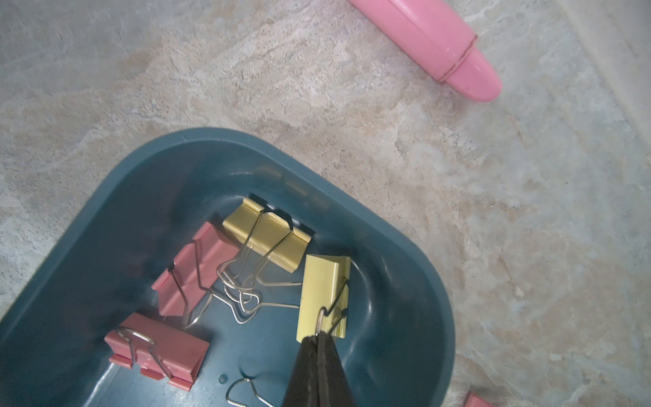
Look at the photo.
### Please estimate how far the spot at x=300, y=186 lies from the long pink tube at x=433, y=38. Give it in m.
Looks like 0.139 metres.

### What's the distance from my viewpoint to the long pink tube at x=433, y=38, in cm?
Approximately 15.4 centimetres.

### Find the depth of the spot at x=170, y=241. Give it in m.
Somewhere near 0.138 metres.

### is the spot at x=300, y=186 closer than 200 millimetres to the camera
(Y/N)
Y

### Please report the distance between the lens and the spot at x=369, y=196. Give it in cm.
Estimated at 16.7 centimetres.

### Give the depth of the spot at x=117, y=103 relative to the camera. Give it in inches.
Roughly 6.1 inches.

